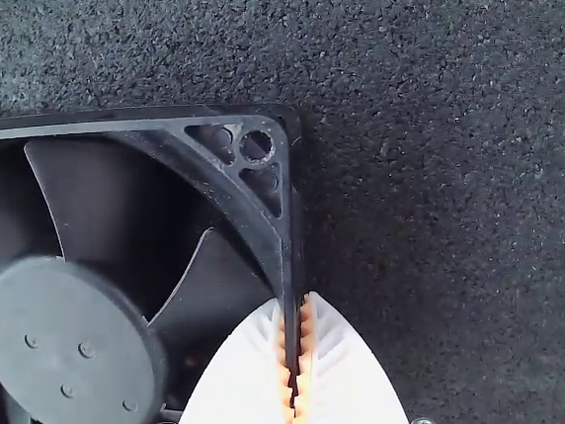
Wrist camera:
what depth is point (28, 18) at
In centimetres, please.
Its depth is about 11.0 cm.
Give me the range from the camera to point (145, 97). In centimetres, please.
I'd say 11.1 cm.
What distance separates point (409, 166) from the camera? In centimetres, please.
Approximately 10.6 cm.
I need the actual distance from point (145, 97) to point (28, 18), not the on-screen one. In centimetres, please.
My estimate is 4.0 cm.
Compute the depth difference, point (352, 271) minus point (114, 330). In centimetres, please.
2.5 cm, approximately.
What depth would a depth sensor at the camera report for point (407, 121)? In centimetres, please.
Estimated at 10.4 cm.
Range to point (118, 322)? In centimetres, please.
Roughly 8.9 cm.
